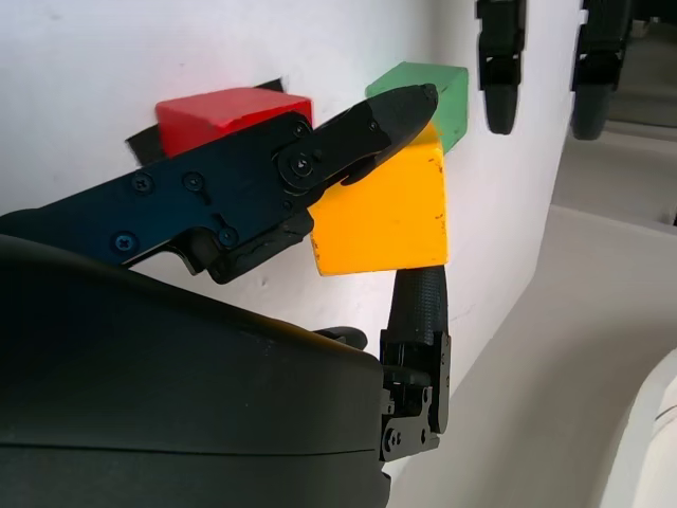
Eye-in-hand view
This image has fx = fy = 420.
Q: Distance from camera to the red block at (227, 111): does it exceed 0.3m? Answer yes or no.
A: No.
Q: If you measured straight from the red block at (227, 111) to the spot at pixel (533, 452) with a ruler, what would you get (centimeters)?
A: 92.6cm.
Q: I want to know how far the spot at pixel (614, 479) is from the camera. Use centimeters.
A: 66.7cm.
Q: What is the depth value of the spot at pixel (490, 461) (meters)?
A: 0.822m.
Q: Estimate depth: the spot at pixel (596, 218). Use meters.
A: 1.234m.
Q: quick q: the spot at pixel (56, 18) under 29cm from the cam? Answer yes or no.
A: Yes.
